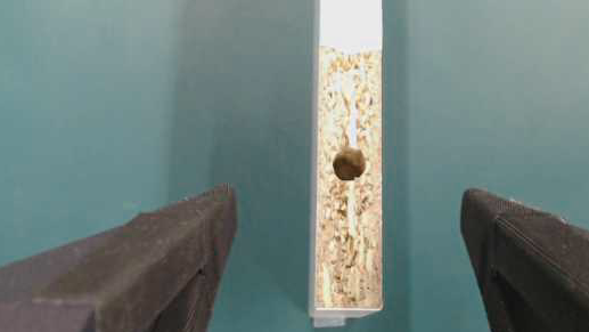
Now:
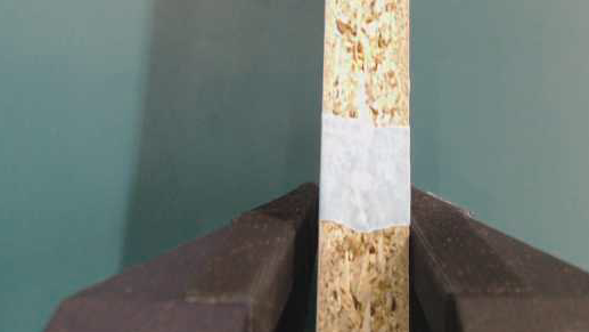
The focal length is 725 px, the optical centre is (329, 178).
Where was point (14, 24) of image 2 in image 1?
out of view
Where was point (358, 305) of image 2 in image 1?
[346, 101]
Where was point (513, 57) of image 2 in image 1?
out of view
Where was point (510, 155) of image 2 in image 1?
[464, 39]
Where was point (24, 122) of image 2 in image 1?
[89, 14]
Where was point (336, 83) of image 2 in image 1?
out of view
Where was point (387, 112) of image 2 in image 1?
out of view
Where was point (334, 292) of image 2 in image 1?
[329, 92]
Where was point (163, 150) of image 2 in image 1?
[197, 34]
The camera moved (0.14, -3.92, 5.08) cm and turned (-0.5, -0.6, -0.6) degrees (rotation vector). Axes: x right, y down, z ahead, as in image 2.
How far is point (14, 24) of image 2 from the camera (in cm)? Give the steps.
In image 1: out of view, so can't triangulate
Depth ≈ 17.3 cm
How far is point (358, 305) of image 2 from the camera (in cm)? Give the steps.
In image 1: (346, 101)
Lens distortion: small
Without the rotation = (346, 101) rotated by (0.5, 0.6, 0.6) degrees = (354, 95)
Disparity in y = 95 - 305 = -210 px
Pixels from centre = 95 - 178 = -83 px
Depth = (focal length * move down - pixels from centre * move ahead) / disparity = (725 * (-3.92) - (-83) * 5.08) / (-210) = (-2842 - (-421.64)) / (-210) = -2420.36 / (-210) = 11.5 cm
